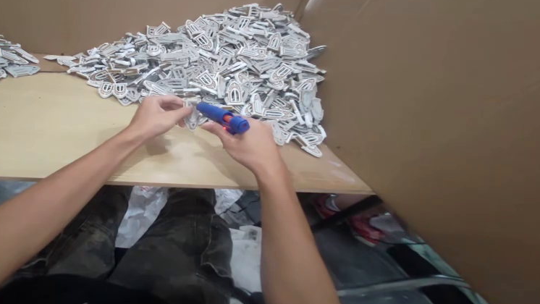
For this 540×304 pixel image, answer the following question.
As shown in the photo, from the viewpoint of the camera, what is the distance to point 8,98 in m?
0.288

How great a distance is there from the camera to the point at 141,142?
296 mm

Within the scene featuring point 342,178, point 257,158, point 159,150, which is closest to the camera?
point 257,158

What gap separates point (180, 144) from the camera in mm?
428

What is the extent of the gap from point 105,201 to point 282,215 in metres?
0.316

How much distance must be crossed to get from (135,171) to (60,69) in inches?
19.14

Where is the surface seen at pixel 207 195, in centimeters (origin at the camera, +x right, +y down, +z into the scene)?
(-16.8, 16.6, 66.3)

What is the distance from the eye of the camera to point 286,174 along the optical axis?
356mm

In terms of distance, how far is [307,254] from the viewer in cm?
34.8

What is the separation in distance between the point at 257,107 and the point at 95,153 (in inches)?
15.94

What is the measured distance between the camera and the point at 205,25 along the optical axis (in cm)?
58.4

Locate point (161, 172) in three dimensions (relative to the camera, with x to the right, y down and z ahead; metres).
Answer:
(-0.165, 0.050, 0.350)

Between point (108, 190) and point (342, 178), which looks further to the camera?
point (342, 178)

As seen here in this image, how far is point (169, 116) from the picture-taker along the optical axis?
319mm

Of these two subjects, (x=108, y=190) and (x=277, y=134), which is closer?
(x=108, y=190)

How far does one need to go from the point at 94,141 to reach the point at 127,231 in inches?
26.26

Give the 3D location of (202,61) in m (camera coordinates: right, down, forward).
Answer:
(-0.154, -0.306, 0.544)

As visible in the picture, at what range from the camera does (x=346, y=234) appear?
4.975 feet

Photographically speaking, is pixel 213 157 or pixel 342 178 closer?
pixel 213 157

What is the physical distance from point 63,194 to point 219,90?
0.418 metres

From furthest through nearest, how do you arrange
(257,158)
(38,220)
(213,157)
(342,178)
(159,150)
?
(342,178) → (213,157) → (159,150) → (257,158) → (38,220)

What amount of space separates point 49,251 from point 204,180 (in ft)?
0.909

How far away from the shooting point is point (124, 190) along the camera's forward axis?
45.1 cm
